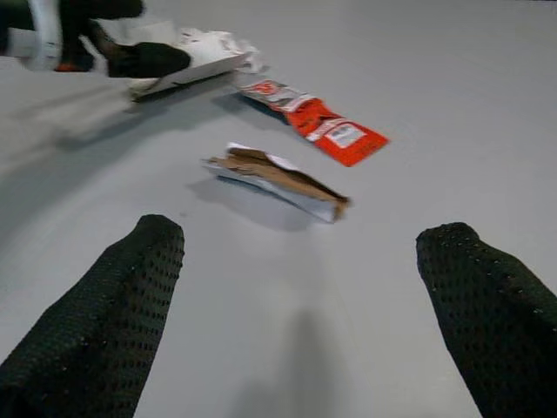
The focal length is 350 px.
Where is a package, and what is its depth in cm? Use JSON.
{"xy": [250, 165], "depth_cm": 23.4}
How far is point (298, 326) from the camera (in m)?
0.168
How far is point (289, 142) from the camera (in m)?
0.286
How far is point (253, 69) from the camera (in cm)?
39.4
